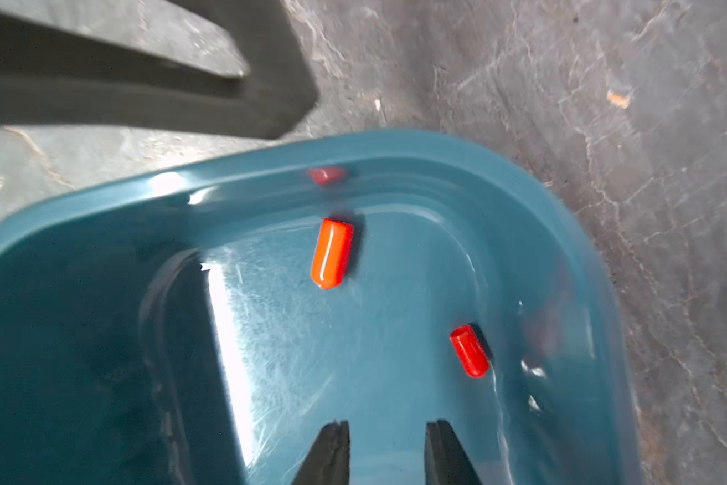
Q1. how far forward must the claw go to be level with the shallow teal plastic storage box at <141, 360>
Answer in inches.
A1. 1.8 inches.

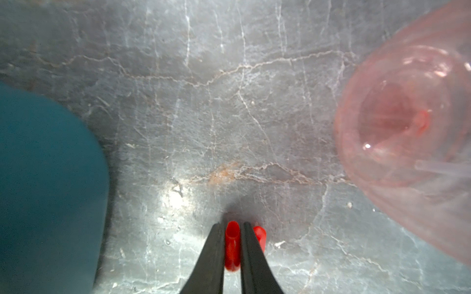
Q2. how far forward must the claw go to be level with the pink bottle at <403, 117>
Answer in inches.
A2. 0.8 inches.

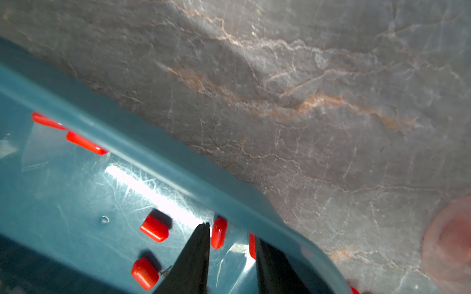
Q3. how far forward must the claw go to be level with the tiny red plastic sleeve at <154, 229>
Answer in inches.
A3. 0.3 inches.

